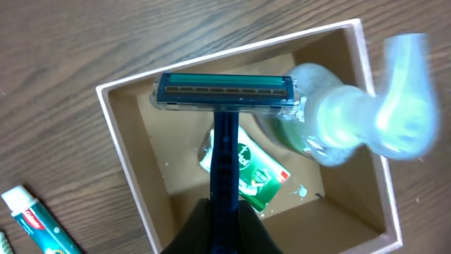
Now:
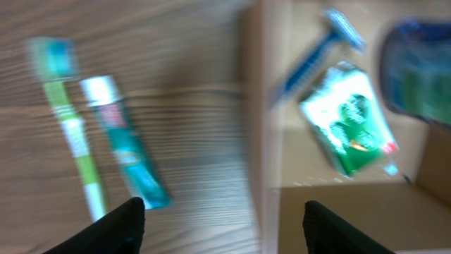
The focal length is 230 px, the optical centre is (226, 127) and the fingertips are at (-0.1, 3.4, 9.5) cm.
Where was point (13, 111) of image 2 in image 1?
out of view
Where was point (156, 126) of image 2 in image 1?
[80, 216]
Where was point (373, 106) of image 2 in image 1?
[254, 149]
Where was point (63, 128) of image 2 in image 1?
out of view
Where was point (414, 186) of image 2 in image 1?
[325, 199]
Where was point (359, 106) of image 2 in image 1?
[241, 151]
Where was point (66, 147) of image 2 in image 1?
out of view
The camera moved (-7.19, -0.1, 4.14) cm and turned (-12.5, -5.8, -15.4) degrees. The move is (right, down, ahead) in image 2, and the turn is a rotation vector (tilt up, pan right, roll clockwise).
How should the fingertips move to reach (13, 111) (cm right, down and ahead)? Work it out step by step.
Same point in image 1: out of view, so can't triangulate
Depth by eye ≈ 21.6 cm
Right of the camera ≈ -20.4 cm
Down from the camera ≈ -1.6 cm
Offset = (right, down, depth) - fingertips = (-20.4, -1.6, 21.6) - (-0.1, 3.4, 9.5) = (-20.3, -5.0, 12.1) cm
If I closed now, would that point be between the fingertips? no
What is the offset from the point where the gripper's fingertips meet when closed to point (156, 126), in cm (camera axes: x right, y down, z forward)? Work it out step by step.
Same point in image 1: (80, 216)
Lens distortion: small
With the camera's turn undone = (80, 216) rotated by (12.5, 5.8, 15.4) degrees = (105, 125)
Parallax in x = 105 - 156 = -51 px
Pixels from centre = 105 - 226 = -121 px
Depth = (focal length * move right - pixels from centre * move ahead) / parallax = (230 * (-7.19) - (-121) * 4.14) / (-51) = (-1653.7 - (-500.94)) / (-51) = -1152.76 / (-51) = 22.6 cm
Right of the camera = (x - centre x) * depth / focal length = (156 - 226) * 22.6 / 230 = -6.9 cm
Down from the camera = (y - centre y) * depth / focal length = (126 - 127) * 22.6 / 230 = -0.1 cm
Offset = (right, down, depth) - fingertips = (-6.9, -0.1, 22.6) - (-0.1, 3.4, 9.5) = (-6.8, -3.5, 13.1) cm
If I closed now, would that point be between the fingertips? no
